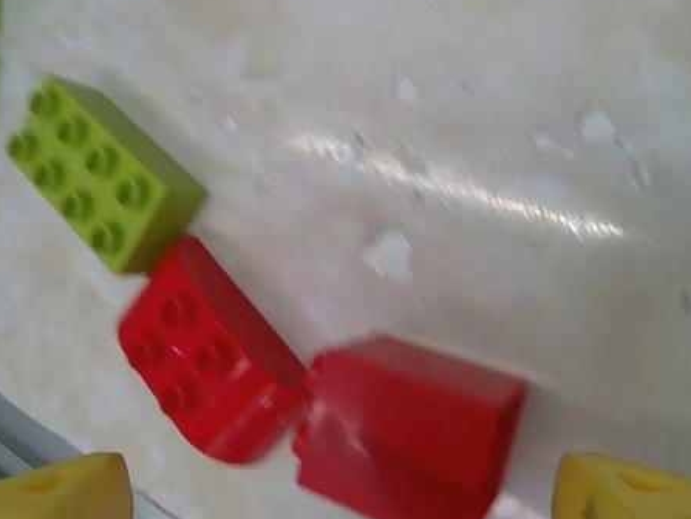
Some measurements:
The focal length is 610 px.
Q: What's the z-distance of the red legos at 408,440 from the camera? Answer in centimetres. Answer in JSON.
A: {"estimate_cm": 11.9}
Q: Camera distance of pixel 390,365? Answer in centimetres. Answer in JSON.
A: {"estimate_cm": 12.6}
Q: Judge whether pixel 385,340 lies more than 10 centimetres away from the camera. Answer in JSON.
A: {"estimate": true}
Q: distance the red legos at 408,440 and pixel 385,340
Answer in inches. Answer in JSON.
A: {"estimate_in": 1.4}
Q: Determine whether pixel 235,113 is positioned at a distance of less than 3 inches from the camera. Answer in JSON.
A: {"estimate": false}
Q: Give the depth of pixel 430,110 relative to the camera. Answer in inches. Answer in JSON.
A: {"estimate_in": 6.0}
